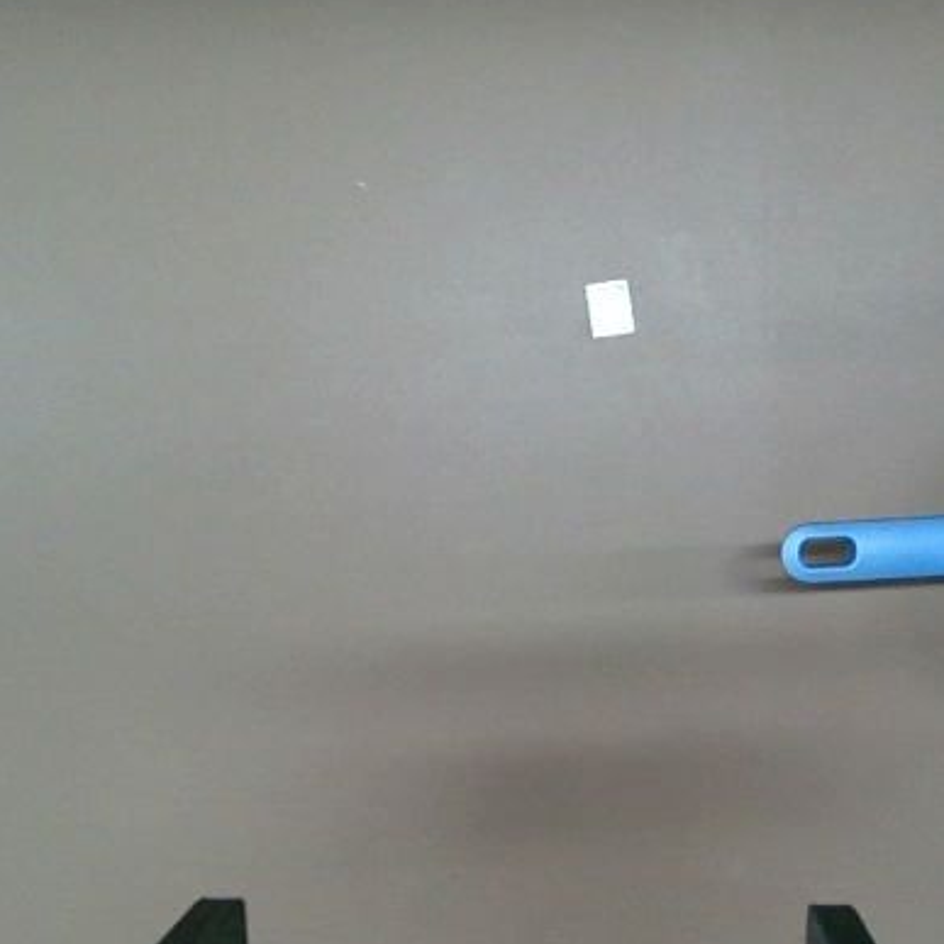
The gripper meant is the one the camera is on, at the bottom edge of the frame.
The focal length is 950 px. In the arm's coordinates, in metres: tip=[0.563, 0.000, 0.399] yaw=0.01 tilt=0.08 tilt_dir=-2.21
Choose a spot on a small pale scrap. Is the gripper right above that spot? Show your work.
Small pale scrap: at (611, 311)
Where the gripper would land: (605, 567)
Gap right in the picture ~ 0.004 m
Gap up in the picture ~ 0.149 m
Picture right, in the arm's axes = (cos(yaw), sin(yaw)) = (cos(0.01), sin(0.01)) = (1.000, 0.010)
Picture up, in the arm's axes = (-sin(yaw), cos(yaw)) = (-0.010, 1.000)
Move = gap right * picture right + gap up * picture up = 0.004 * (1.000, 0.010) + 0.149 * (-0.010, 1.000) = (0.003, 0.149) m
Goal = tip + move = (0.563, 0.000) + (0.003, 0.149) = (0.566, 0.149) m
Length of the move = sqrt(0.003**2 + 0.149**2) = 0.149 m
Lined up (within 0.02 m)? 0.149 >= 0.02, so no
